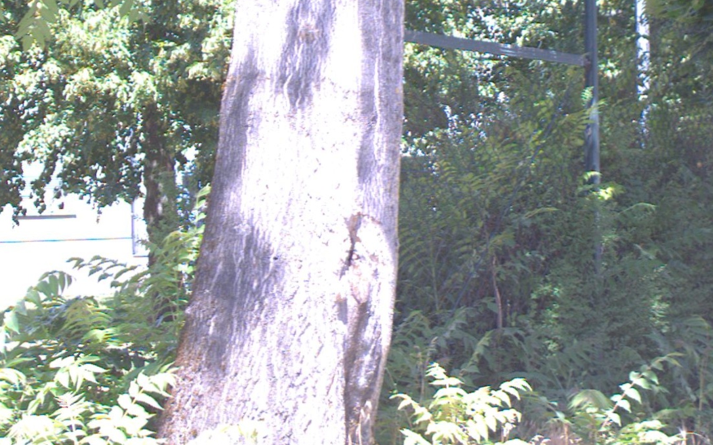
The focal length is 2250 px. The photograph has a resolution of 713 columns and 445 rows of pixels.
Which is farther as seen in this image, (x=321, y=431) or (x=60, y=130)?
(x=60, y=130)

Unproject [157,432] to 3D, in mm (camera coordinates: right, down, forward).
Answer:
(-522, 548, 5891)

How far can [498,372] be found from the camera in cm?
863

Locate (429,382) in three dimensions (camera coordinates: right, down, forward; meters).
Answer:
(0.24, 0.53, 7.47)

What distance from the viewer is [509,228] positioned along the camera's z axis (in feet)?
28.4

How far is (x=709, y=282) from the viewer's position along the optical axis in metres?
9.84

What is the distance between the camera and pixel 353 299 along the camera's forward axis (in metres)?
6.03

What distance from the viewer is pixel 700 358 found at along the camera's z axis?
8.51m

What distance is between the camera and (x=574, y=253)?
8850mm

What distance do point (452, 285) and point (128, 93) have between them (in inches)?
503

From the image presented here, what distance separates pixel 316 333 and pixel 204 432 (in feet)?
1.40

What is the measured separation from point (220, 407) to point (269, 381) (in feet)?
0.52

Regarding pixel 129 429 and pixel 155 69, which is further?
pixel 155 69

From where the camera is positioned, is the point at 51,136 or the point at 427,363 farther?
the point at 51,136

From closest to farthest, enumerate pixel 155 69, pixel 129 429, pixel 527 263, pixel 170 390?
pixel 129 429, pixel 170 390, pixel 527 263, pixel 155 69

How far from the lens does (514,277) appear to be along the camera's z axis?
333 inches

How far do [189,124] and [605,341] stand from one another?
1357cm

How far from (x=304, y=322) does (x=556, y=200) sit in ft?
9.88

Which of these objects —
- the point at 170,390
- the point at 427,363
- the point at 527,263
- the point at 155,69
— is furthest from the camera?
the point at 155,69

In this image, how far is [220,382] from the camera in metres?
6.08

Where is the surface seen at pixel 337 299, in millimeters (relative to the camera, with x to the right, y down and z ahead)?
(-51, 203, 6015)

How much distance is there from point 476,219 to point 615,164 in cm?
101

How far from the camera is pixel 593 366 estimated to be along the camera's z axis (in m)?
8.42
